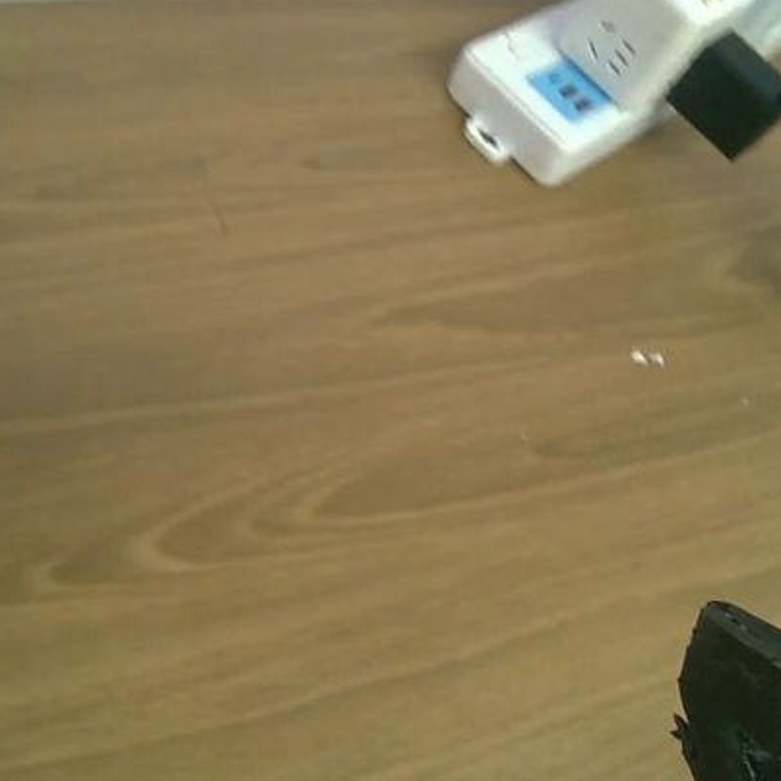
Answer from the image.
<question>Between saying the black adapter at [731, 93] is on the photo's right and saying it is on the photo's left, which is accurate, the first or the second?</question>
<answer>The first</answer>
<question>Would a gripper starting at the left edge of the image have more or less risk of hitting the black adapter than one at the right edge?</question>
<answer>Less</answer>
